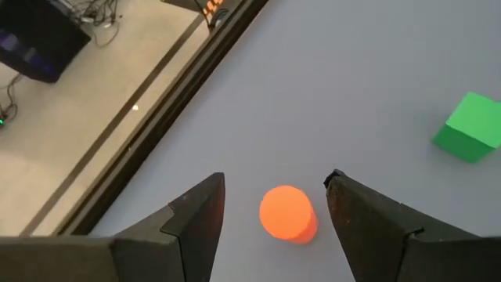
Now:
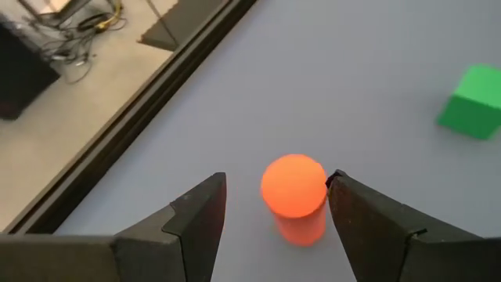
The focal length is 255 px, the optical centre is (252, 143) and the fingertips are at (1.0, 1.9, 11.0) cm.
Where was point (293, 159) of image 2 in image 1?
[284, 191]
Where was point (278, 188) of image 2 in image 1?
[272, 213]
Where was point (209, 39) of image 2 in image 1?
[233, 30]
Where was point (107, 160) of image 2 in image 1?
[139, 159]
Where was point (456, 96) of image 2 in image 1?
[447, 125]
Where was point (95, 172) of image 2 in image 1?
[130, 170]
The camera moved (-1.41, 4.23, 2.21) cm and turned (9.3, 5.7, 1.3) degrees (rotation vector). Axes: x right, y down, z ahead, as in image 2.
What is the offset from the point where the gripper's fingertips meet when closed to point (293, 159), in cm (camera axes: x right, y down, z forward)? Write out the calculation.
Same point in image 1: (284, 191)
Lens distortion: small
With the camera's turn undone = (284, 191) rotated by (-9.3, -5.7, -1.3) degrees = (261, 235)
Parallax in y = 235 - 159 = 76 px
Pixels from centre = 235 - 143 = 92 px
Depth = (focal length * move down - pixels from centre * move ahead) / parallax = (255 * 4.23 - 92 * 2.21) / 76 = (1078.65 - 203.32) / 76 = 875.33 / 76 = 11.5 cm
Right of the camera = (x - centre x) * depth / focal length = (293 - 252) * 11.5 / 255 = 1.8 cm
Down from the camera = (y - centre y) * depth / focal length = (159 - 143) * 11.5 / 255 = 0.7 cm
Offset = (right, down, depth) - fingertips = (1.8, 0.7, 11.5) - (1.0, 1.9, 11.0) = (0.8, -1.2, 0.5) cm
Is that point where the fingertips would close? maybe
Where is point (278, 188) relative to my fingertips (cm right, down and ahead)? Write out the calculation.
Same point in image 1: (272, 213)
Lens distortion: small
With the camera's turn undone = (272, 213) rotated by (-9.3, -5.7, -1.3) degrees = (249, 260)
Parallax in y = 260 - 188 = 72 px
Pixels from centre = 260 - 143 = 117 px
Depth = (focal length * move down - pixels from centre * move ahead) / parallax = (255 * 4.23 - 117 * 2.21) / 72 = (1078.65 - 258.57) / 72 = 820.08 / 72 = 11.4 cm
Right of the camera = (x - centre x) * depth / focal length = (278 - 252) * 11.4 / 255 = 1.2 cm
Down from the camera = (y - centre y) * depth / focal length = (188 - 143) * 11.4 / 255 = 2.0 cm
Offset = (right, down, depth) - fingertips = (1.2, 2.0, 11.4) - (1.0, 1.9, 11.0) = (0.2, 0.1, 0.4) cm
Is that point where the fingertips would close? yes
